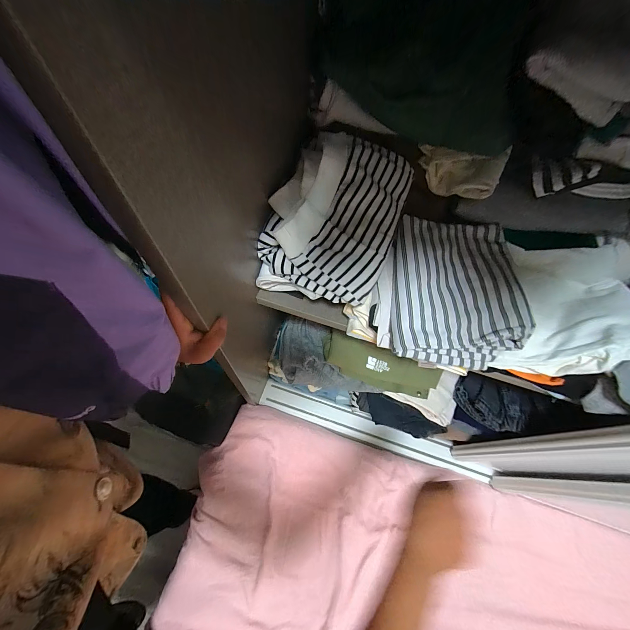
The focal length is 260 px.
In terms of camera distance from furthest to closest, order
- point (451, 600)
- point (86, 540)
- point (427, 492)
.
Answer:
point (451, 600) → point (427, 492) → point (86, 540)

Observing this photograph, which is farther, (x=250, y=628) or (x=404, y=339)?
(x=250, y=628)

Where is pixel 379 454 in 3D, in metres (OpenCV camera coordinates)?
(0.175, 0.375, 0.712)

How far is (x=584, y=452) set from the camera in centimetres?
39.4

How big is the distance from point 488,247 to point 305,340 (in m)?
0.380

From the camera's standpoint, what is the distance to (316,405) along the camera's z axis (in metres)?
0.768

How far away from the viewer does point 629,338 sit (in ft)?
1.073

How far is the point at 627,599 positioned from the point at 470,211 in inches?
36.70

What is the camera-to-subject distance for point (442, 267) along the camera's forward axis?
1.281 ft

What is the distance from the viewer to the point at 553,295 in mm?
424

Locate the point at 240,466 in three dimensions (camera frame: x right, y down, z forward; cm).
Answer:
(-18.7, 38.0, 66.4)

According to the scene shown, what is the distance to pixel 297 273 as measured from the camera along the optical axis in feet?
1.232

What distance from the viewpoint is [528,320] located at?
358mm

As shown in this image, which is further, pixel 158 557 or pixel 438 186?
pixel 158 557

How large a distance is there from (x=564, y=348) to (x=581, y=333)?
3.2 centimetres

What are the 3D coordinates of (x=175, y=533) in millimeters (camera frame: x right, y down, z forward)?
(-499, 781, 944)

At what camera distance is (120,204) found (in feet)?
0.547

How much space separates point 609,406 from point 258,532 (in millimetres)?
698

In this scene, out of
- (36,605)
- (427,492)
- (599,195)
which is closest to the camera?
(36,605)

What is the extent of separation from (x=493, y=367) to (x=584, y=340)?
110 mm

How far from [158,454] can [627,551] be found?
142.5cm

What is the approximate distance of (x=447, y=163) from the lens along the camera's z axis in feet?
1.330

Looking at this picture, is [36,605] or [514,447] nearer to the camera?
[36,605]
